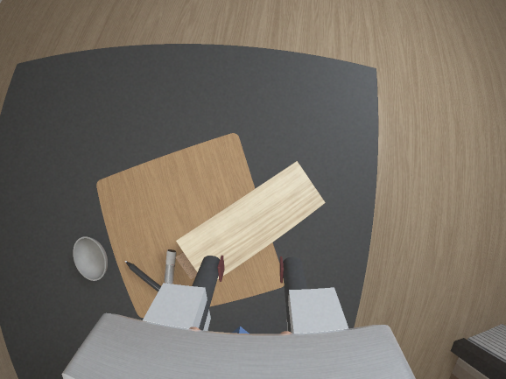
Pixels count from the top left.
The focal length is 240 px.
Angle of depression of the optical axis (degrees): 88°
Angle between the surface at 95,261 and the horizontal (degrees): 1°
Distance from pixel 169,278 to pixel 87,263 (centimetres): 20.8 cm
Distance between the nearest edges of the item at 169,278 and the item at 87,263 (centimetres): 12.7 cm
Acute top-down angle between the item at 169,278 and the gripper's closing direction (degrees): 81°
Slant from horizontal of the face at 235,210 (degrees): 10°
